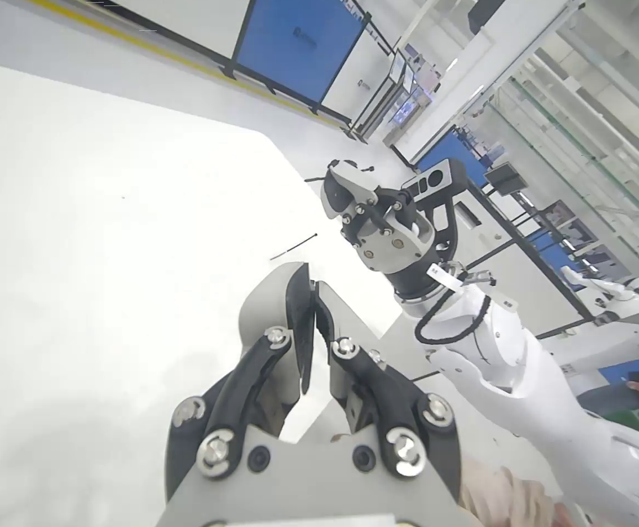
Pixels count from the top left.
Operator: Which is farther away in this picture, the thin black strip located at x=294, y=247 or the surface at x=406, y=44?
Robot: the surface at x=406, y=44
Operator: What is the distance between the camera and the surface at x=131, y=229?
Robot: 29 centimetres
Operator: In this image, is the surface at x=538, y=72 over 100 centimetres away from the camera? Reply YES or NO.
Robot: YES
